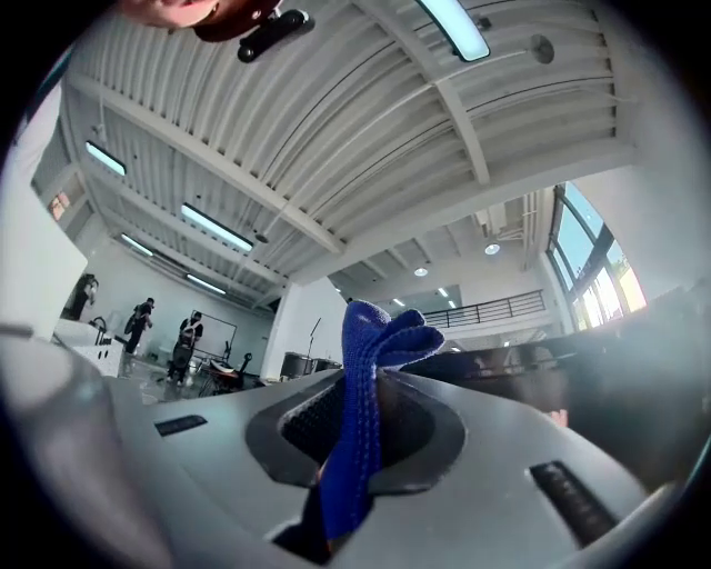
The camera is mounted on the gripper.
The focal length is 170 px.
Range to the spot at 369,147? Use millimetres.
1268 millimetres.
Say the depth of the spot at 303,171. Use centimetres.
149.6 centimetres.
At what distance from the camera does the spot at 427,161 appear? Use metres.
1.305 metres.
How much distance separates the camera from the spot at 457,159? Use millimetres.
1219 millimetres.
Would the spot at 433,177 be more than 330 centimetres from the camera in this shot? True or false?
False.
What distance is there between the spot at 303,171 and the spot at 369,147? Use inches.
27.9 inches.
